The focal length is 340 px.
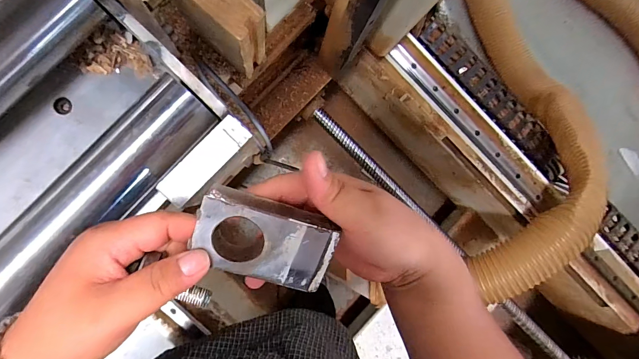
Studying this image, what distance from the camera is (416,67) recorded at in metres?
0.857

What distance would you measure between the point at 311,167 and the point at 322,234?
0.045m

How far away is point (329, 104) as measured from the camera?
4.130 ft

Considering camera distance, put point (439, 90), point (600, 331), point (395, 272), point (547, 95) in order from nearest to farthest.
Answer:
point (395, 272) < point (439, 90) < point (600, 331) < point (547, 95)

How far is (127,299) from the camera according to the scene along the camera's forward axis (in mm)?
182

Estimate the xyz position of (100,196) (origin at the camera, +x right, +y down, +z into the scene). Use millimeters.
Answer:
(-214, 17, 328)

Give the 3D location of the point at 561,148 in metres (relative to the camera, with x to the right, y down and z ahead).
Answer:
(0.717, -0.091, 0.999)

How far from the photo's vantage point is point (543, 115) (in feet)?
3.777

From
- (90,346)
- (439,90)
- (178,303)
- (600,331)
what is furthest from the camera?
(600,331)

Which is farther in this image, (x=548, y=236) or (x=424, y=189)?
(x=424, y=189)

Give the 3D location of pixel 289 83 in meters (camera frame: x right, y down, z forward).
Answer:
(-0.068, -0.215, 0.758)

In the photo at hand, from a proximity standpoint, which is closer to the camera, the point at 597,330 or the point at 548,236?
the point at 548,236

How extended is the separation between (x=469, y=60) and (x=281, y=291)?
1.010m

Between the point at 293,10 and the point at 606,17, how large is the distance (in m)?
1.771

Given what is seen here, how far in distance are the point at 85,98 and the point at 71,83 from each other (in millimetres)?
21

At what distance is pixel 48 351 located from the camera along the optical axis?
0.179 metres

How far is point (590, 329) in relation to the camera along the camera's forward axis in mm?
1049

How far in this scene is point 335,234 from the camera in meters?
0.210

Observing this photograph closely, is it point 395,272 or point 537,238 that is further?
point 537,238

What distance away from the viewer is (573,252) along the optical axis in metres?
0.789

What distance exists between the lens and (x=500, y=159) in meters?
0.891

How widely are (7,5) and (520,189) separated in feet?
3.398

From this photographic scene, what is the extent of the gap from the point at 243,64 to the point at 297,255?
353 millimetres
